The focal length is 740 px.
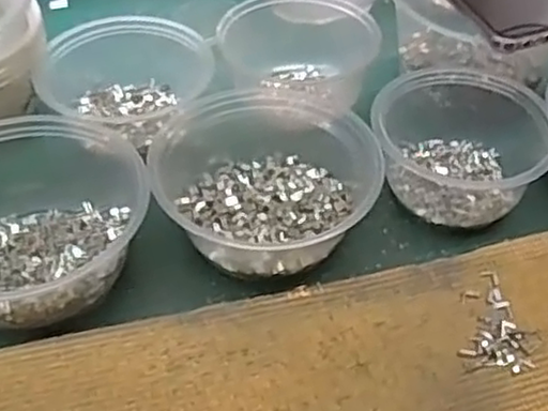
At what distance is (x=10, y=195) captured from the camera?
1.580 feet

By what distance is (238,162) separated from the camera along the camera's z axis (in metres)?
0.49

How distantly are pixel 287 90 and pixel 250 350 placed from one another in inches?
9.21

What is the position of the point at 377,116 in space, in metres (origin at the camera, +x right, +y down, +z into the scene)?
(0.063, -0.055, 0.454)

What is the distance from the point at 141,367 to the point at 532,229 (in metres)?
0.26

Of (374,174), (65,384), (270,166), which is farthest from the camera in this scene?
(270,166)

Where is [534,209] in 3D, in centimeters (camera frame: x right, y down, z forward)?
(17.4, 0.2, 48.7)

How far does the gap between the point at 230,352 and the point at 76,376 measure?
80mm

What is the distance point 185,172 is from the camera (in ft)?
1.53

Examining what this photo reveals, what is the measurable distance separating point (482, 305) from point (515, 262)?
4.0 centimetres

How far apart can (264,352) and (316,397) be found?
0.126 feet

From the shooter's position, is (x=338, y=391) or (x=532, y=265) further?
(x=532, y=265)

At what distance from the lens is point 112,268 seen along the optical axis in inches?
16.23

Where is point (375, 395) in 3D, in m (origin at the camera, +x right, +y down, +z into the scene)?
(0.053, 0.099, 0.385)

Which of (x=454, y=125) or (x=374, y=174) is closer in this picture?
(x=374, y=174)

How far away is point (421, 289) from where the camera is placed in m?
0.43

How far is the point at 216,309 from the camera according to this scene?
0.42 meters

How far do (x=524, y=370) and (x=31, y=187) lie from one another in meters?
0.32

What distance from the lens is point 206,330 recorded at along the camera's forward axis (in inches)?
16.15

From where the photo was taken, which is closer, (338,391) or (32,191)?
(338,391)

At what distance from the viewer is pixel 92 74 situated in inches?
21.36

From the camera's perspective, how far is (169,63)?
1.857ft

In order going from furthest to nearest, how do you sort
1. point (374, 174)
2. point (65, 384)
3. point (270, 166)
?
point (270, 166) > point (374, 174) > point (65, 384)
